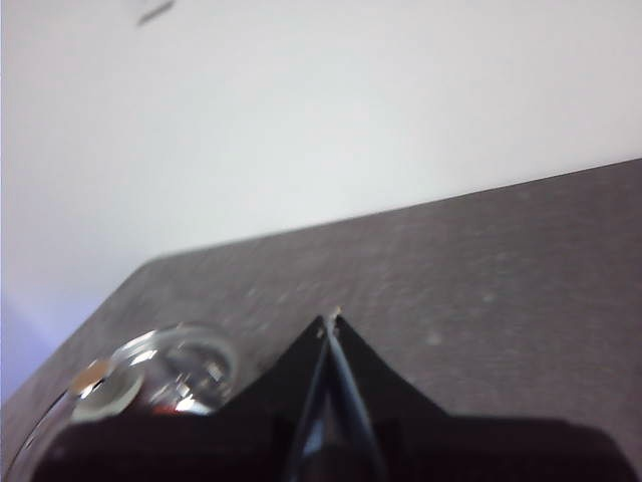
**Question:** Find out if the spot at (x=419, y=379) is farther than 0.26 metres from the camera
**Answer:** yes

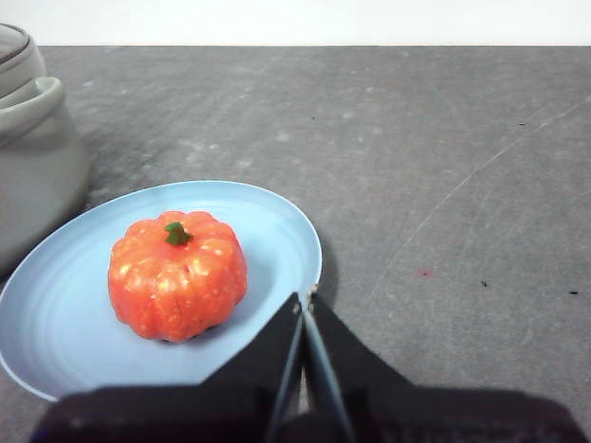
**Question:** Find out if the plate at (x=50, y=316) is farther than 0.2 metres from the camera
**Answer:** yes

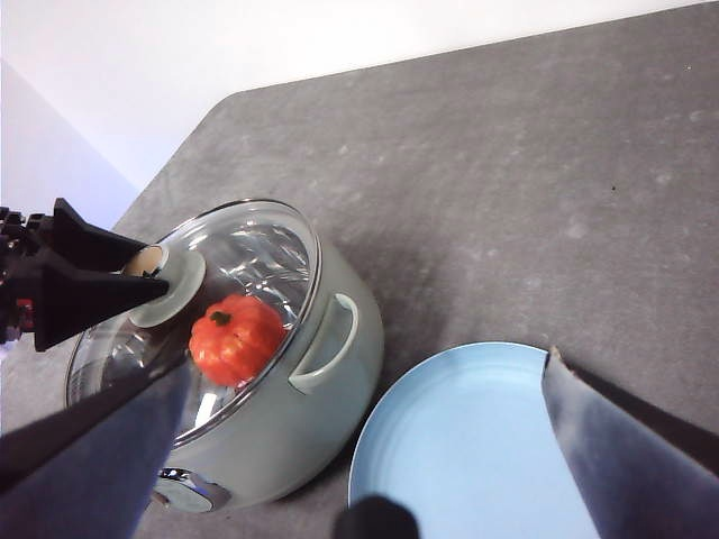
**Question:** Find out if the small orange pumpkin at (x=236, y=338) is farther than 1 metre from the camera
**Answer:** no

